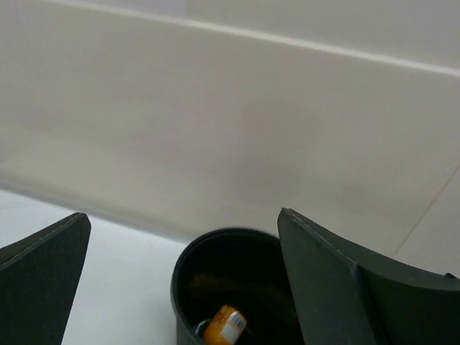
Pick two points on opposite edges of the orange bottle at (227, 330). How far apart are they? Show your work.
Actual size: about 5.8 cm
Edge pixels: (212, 320), (238, 338)
Size in the image = sqrt((238 - 212)^2 + (338 - 320)^2) = 32 px
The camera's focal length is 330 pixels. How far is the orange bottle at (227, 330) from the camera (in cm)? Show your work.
Depth = focal length * actual size / size in the image = 330 * 5.8 / 32 = 59.8 cm
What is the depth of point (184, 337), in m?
0.465
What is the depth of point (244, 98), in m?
0.644
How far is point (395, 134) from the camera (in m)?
0.599
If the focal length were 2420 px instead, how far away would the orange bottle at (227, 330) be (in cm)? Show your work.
Depth = focal length * actual size / size in the image = 2420 * 5.8 / 32 = 438.6 cm
